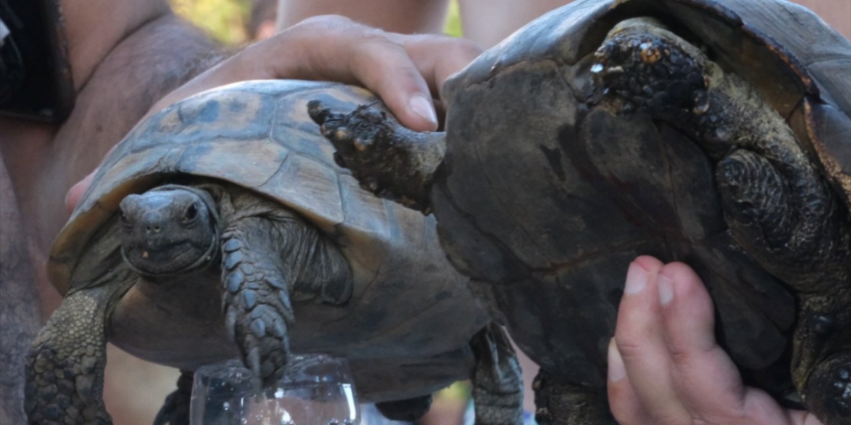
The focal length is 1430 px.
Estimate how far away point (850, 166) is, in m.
0.387
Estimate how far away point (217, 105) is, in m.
0.587
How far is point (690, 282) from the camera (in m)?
0.431
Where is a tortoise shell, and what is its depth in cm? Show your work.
Pixel: (307, 190)
Edges: (120, 145), (471, 336)
Span in pixels = √((471 - 120)² + (336 - 145)²) = 400 px
Real span ≈ 16.0 cm
Distance = focal length · real span / span in pixels = 1430 · 16.0 / 400 = 57.2 cm
